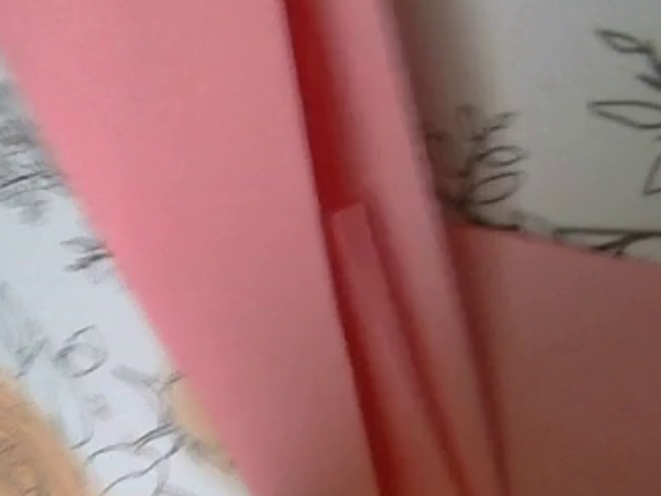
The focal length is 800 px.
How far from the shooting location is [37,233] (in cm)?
10.5

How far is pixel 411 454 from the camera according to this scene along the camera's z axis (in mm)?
76

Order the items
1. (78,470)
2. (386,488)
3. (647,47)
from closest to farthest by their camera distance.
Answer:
(647,47) → (386,488) → (78,470)

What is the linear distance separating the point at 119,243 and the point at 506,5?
0.052 m

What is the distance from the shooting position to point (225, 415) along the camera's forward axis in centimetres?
9.0

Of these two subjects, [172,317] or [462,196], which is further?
[172,317]

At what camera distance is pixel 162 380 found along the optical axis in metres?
0.102

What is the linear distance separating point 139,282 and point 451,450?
0.041 m

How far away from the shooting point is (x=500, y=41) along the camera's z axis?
6.4 centimetres

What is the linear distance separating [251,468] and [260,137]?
0.124ft

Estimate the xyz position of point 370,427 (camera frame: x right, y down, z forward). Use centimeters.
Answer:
(0.4, 1.8, 7.9)

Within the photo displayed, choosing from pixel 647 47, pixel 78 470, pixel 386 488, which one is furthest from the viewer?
pixel 78 470

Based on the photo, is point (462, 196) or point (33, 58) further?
point (33, 58)

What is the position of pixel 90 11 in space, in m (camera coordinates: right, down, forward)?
(-0.026, -0.025, 0.086)

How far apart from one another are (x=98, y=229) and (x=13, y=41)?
25 mm

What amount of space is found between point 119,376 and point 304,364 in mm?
38

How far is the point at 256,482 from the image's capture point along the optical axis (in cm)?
8.9

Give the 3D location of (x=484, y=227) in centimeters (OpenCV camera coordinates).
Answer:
(1.3, -0.2, 6.9)

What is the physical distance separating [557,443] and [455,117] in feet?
0.097

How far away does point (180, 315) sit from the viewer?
9.0 cm

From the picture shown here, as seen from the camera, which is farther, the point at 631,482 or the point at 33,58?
the point at 33,58

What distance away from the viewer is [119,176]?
0.295ft

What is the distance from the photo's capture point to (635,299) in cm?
6.4
